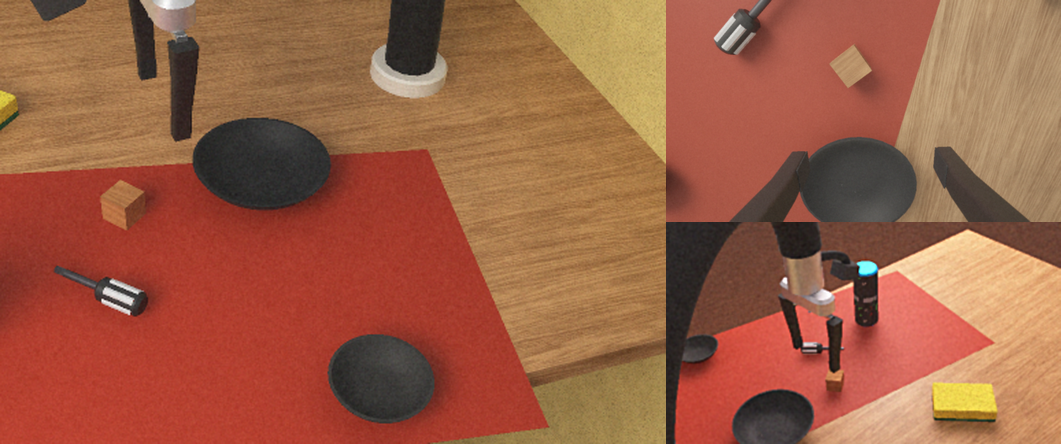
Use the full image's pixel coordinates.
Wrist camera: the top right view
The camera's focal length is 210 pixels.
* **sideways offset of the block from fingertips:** 18 mm to the left.
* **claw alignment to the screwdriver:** 116 mm to the left, 80 mm up.
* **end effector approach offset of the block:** 80 mm.
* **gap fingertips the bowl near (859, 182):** 148 mm.
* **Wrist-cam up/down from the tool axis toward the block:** Up.
